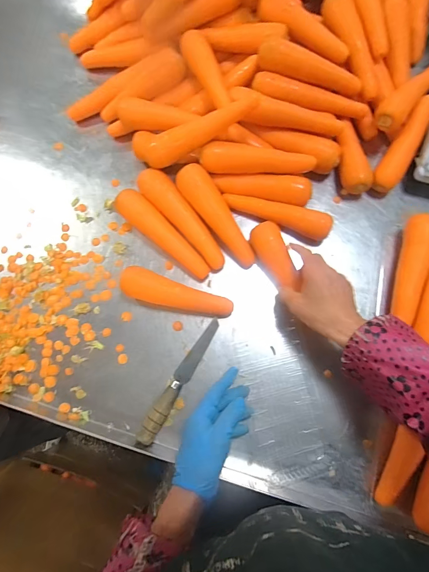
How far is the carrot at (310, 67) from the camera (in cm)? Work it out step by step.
Edges: (258, 51), (361, 84)
Real size across the view ≈ 18.5 cm
Apparent size = sqrt((361 - 258)^2 + (84 - 51)^2) = 108 px
Focal length ≈ 310 px
Distance = focal length * real size / apparent size = 310 * 18.5 / 108 = 53.1 cm
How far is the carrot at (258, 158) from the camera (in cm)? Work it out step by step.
Edges: (199, 159), (316, 159)
Real size across the view ≈ 19.2 cm
Apparent size = 316 - 199 = 117 px
Distance = focal length * real size / apparent size = 310 * 19.2 / 117 = 50.9 cm
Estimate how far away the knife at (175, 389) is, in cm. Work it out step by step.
Edges: (217, 319), (138, 446)
Real size across the view ≈ 22.4 cm
Apparent size = sqrt((217 - 138)^2 + (446 - 319)^2) = 150 px
Distance = focal length * real size / apparent size = 310 * 22.4 / 150 = 46.3 cm
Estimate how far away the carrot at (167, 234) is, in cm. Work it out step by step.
Edges: (118, 193), (207, 277)
Real size across the view ≈ 20.1 cm
Apparent size = sqrt((207 - 118)^2 + (277 - 193)^2) = 122 px
Distance = focal length * real size / apparent size = 310 * 20.1 / 122 = 51.1 cm
